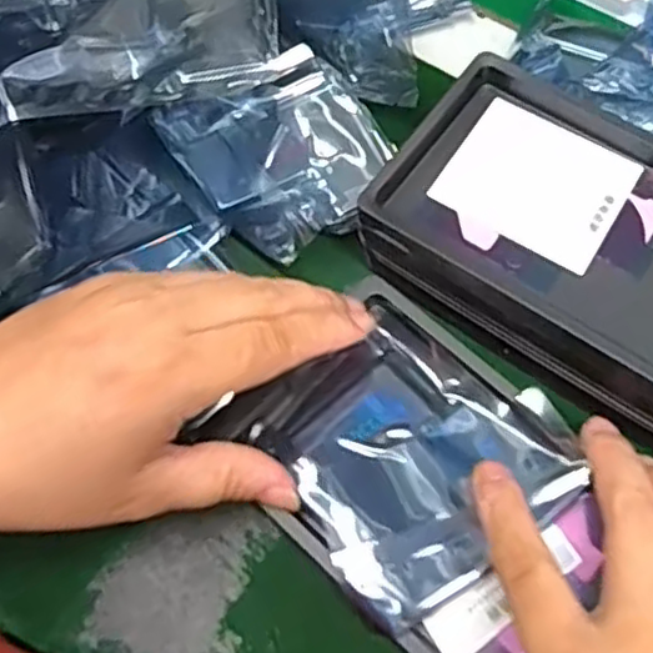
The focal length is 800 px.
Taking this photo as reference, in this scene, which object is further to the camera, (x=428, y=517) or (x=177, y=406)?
(x=428, y=517)

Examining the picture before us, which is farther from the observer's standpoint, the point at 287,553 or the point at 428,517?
the point at 287,553

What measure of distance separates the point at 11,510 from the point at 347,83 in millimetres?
225

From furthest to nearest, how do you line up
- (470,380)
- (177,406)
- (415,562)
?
(470,380)
(415,562)
(177,406)

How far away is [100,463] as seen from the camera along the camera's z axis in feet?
0.824

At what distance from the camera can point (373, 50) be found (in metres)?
0.387

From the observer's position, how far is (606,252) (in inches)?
11.31

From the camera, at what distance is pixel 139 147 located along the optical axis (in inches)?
14.91

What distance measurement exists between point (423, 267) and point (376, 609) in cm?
11.8

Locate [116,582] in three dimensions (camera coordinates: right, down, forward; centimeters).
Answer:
(-7.5, 9.1, 32.6)

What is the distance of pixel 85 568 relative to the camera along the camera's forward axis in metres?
0.330

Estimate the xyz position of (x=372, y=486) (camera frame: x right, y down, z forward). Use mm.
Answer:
(18, 55, 296)

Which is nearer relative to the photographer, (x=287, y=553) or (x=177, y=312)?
(x=177, y=312)

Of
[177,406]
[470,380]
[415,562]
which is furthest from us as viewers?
[470,380]

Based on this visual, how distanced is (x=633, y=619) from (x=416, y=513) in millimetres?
82

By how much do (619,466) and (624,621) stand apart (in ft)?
0.156

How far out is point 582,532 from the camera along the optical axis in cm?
28.6

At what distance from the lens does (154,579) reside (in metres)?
0.324

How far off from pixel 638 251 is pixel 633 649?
134 mm

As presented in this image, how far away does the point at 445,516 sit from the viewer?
286 mm

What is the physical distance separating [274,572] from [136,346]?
0.115 metres

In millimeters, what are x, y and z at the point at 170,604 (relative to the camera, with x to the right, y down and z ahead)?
(-54, 99, 321)

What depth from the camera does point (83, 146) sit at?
0.378m
